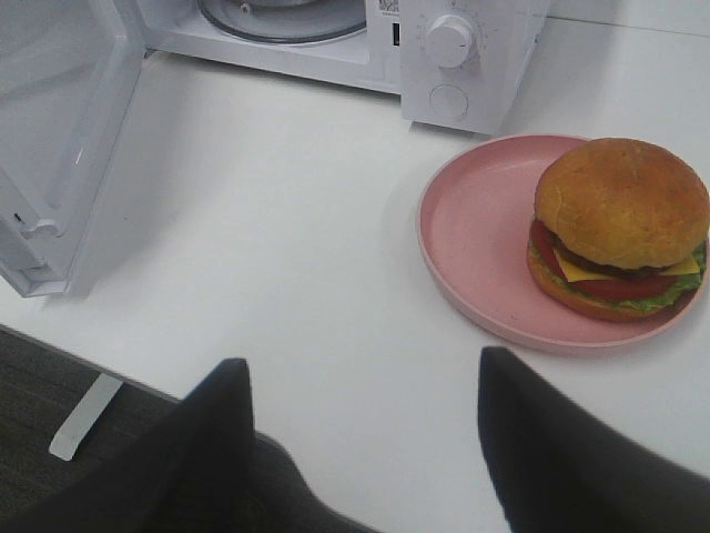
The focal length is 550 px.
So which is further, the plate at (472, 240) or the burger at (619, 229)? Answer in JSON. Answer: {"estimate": "plate"}
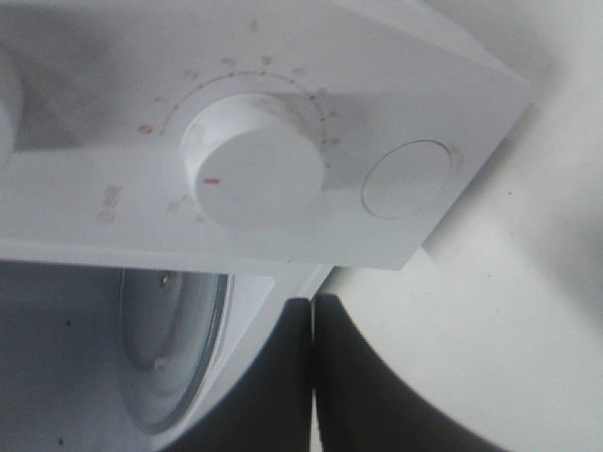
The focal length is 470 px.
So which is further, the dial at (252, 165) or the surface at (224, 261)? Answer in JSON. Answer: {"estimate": "surface at (224, 261)"}
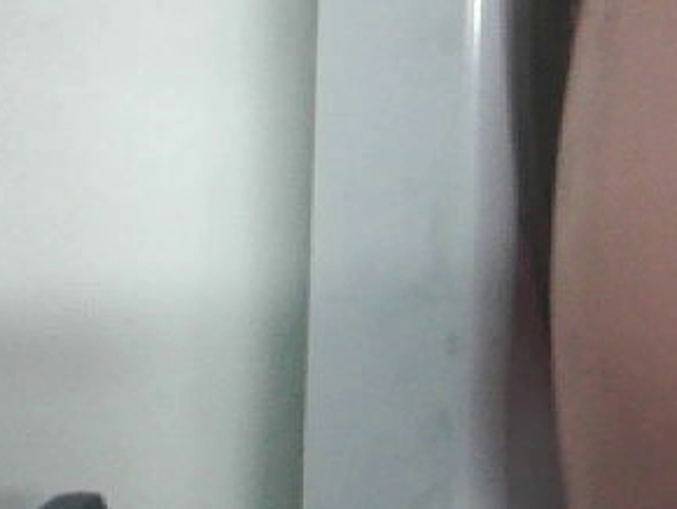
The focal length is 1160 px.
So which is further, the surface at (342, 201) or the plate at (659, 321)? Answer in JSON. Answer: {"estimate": "surface at (342, 201)"}
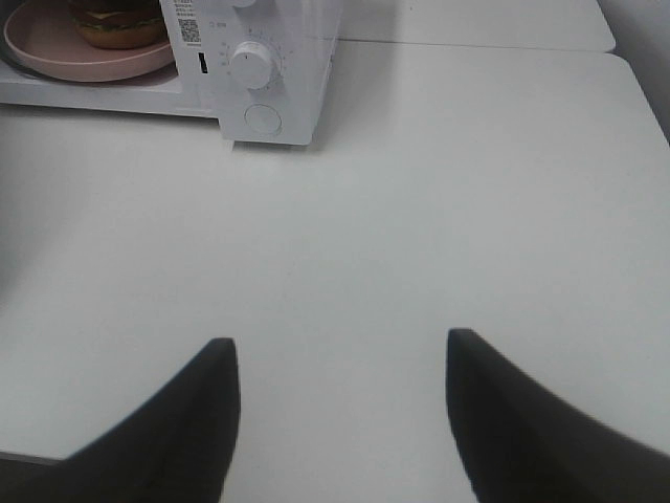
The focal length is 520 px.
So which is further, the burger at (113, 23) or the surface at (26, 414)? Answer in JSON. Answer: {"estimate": "burger at (113, 23)"}
